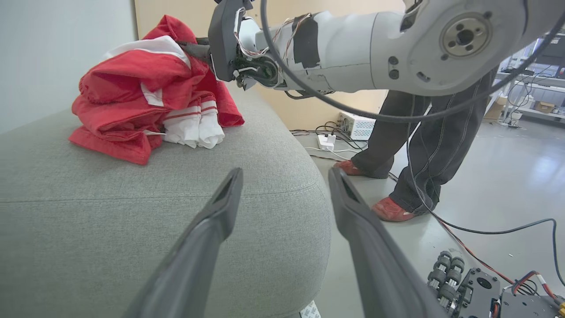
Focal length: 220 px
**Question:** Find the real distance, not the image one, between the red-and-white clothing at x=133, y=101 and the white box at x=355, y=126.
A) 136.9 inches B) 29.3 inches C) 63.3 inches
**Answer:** C

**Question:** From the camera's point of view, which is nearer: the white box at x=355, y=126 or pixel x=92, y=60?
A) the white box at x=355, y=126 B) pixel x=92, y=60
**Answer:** B

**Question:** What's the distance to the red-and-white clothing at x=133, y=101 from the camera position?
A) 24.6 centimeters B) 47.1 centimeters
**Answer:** A

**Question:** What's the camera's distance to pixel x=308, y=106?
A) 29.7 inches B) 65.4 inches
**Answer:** B

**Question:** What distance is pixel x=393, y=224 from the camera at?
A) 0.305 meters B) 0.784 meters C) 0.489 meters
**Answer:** B

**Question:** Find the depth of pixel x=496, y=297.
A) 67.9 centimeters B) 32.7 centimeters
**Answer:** B

